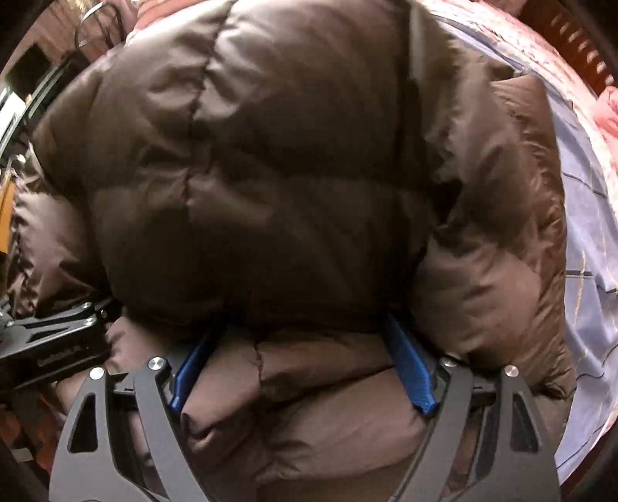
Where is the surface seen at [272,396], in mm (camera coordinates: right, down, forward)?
(-11, 48, 72)

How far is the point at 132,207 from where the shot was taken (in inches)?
2.48

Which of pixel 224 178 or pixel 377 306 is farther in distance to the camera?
pixel 377 306

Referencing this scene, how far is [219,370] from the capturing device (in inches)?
2.91

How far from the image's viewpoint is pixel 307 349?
8.4 cm

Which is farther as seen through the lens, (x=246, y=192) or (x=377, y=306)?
(x=377, y=306)

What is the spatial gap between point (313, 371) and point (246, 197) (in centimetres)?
6.2

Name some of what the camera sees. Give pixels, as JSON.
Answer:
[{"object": "pink floral cover", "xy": [502, 34]}, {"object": "pale blue checked bedsheet", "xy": [587, 239]}]

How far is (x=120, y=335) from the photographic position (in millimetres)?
82

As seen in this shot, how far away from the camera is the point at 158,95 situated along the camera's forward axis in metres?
0.054

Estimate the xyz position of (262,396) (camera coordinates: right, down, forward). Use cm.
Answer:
(-1.4, 4.7, 7.0)

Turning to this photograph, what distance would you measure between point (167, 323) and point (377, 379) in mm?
90

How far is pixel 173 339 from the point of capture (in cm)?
8.5

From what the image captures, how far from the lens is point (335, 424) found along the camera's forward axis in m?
0.066

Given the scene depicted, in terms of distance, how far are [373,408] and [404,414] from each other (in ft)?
0.037

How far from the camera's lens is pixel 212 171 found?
0.064m

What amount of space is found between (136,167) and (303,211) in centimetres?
5.9
